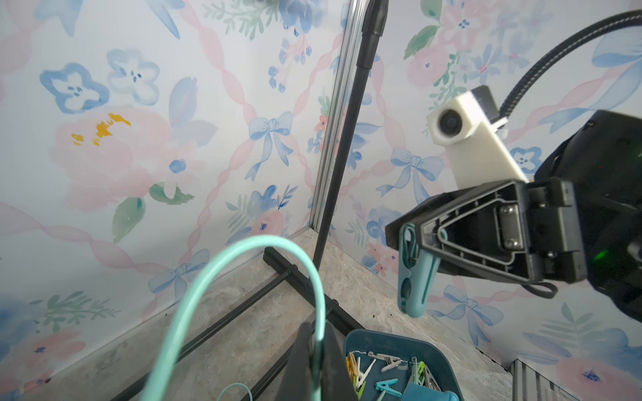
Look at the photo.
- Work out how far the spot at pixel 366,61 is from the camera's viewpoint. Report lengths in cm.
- 36.3 centimetres
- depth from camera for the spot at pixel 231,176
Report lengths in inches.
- 21.9 inches
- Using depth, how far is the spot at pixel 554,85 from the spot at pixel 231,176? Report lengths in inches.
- 27.3 inches
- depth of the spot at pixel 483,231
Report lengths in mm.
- 162 millimetres
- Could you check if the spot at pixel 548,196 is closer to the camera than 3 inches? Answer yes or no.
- no
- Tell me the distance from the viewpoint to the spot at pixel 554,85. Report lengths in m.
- 0.428 metres
